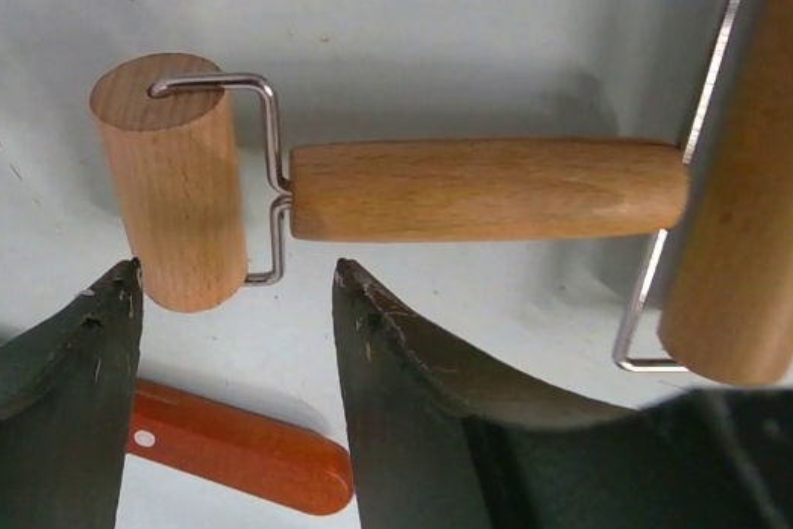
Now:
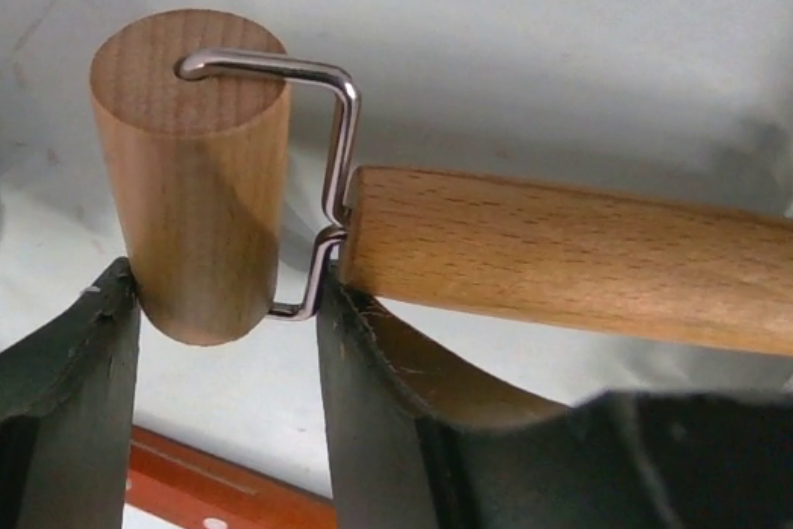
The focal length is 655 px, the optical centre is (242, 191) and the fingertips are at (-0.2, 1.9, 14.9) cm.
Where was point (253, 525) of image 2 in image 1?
[178, 430]
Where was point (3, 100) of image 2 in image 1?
out of view
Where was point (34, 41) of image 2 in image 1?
out of view
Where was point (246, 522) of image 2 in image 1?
[171, 428]
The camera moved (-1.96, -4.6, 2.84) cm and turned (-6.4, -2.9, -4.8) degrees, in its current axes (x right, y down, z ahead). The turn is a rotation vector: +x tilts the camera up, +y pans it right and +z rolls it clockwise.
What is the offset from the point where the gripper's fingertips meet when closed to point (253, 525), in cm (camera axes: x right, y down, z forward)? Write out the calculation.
In image 1: (178, 430)
Lens distortion: small
Corrected for the turn = (178, 430) rotated by (6.4, 2.9, 4.8) degrees = (197, 345)
Shift in y = 345 - 525 = -180 px
Pixels from centre = 345 - 191 = 154 px
Depth = (focal length · move down - pixels from centre · move ahead) / shift = (655 · (-4.6) - 154 · 2.84) / (-180) = (-3013 - 437.36) / (-180) = -3450.36 / (-180) = 19.2 cm
Right of the camera = (x - centre x) · depth / focal length = (253 - 242) · 19.2 / 655 = 0.3 cm
Down from the camera = (y - centre y) · depth / focal length = (525 - 191) · 19.2 / 655 = 9.8 cm
Offset = (right, down, depth) - fingertips = (0.3, 9.8, 19.2) - (-0.2, 1.9, 14.9) = (0.5, 7.9, 4.3) cm
Between the fingers? no
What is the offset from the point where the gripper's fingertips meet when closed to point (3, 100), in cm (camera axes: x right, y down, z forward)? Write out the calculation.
In image 1: out of view, so can't triangulate
Depth ≈ 14.2 cm
Right of the camera = (x - centre x) · depth / focal length = (3 - 242) · 14.2 / 655 = -5.2 cm
Down from the camera = (y - centre y) · depth / focal length = (100 - 191) · 14.2 / 655 = -2.0 cm
Offset = (right, down, depth) - fingertips = (-5.2, -2.0, 14.2) - (-0.2, 1.9, 14.9) = (-5.0, -3.9, -0.7) cm
Between the fingers? no
